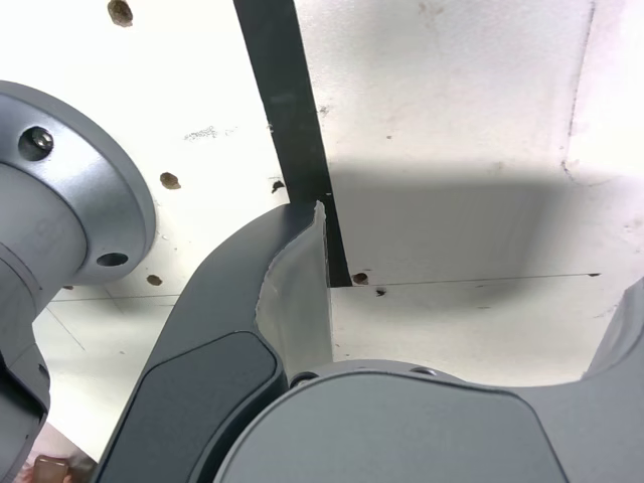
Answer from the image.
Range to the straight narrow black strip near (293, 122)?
Roughly 0.153 m
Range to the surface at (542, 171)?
Roughly 0.155 m
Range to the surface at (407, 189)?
Roughly 0.166 m
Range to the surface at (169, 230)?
Roughly 0.195 m
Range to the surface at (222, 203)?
Roughly 0.181 m
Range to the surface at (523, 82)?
Roughly 0.135 m
